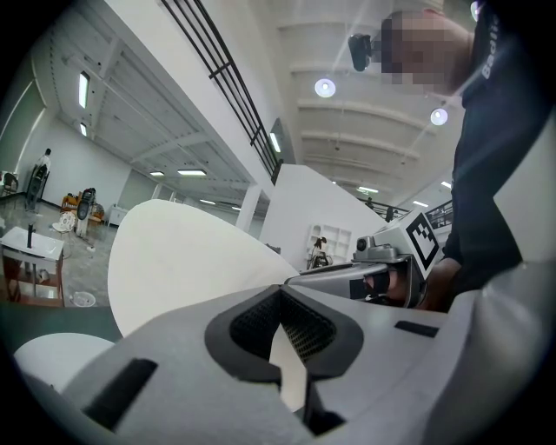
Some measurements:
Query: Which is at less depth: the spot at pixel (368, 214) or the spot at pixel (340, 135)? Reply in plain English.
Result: The spot at pixel (368, 214) is closer.
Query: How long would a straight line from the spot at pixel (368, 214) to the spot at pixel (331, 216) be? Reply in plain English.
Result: It's about 3.4 feet.
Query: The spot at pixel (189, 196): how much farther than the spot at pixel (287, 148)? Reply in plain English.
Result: 4.2 feet farther.
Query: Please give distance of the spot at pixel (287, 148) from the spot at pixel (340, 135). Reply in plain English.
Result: Roughly 7.5 feet.
